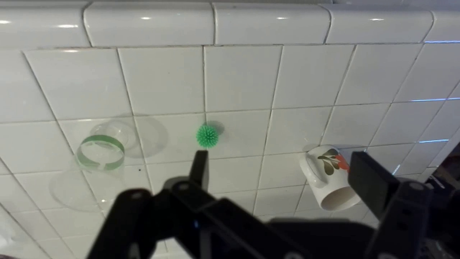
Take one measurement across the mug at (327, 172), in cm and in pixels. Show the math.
True size ≈ 13.2 cm
Edges: (315, 148), (345, 209)
Apparent size = √((345 − 315)² + (209 − 148)²) = 68 px
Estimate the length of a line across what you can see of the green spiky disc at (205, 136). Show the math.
True size ≈ 3.7 cm
Edges: (196, 136), (218, 136)
Apparent size = 218 − 196 = 22 px
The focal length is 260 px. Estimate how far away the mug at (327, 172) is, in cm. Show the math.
Distance from the camera = focal length × true size ÷ apparent size = 260 × 13.2 ÷ 68 = 50.5 cm
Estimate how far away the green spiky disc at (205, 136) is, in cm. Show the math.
Distance from the camera = focal length × true size ÷ apparent size = 260 × 3.7 ÷ 22 = 43.7 cm
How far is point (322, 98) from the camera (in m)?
0.442
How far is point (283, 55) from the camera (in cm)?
38.0
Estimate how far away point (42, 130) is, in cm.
40.4
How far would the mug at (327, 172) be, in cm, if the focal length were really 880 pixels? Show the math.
Distance from the camera = focal length × true size ÷ apparent size = 880 × 13.2 ÷ 68 = 170.8 cm
